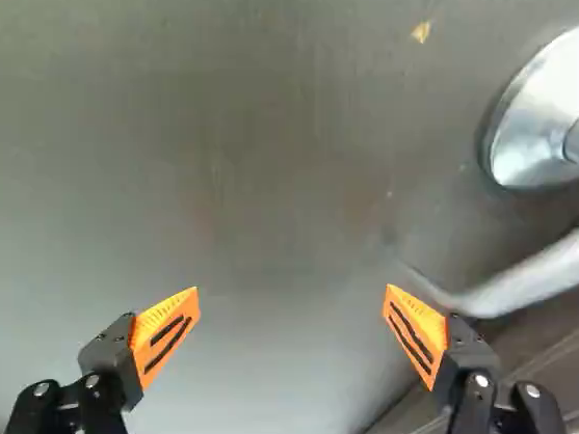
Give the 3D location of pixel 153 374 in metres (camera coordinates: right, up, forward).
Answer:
(-0.074, -0.086, 0.127)

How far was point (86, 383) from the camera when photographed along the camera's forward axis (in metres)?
0.09

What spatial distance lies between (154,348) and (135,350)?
0.02m

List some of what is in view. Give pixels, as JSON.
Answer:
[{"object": "handle", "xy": [553, 270]}]

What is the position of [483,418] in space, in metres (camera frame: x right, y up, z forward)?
(0.071, -0.074, 0.084)

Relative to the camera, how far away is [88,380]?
9.4 cm

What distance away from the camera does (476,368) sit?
10.9 cm

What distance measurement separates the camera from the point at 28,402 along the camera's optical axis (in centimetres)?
8.6

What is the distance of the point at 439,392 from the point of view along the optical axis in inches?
4.43

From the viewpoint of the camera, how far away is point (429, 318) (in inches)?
5.32

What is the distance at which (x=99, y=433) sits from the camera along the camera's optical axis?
78 mm

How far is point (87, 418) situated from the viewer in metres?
0.08
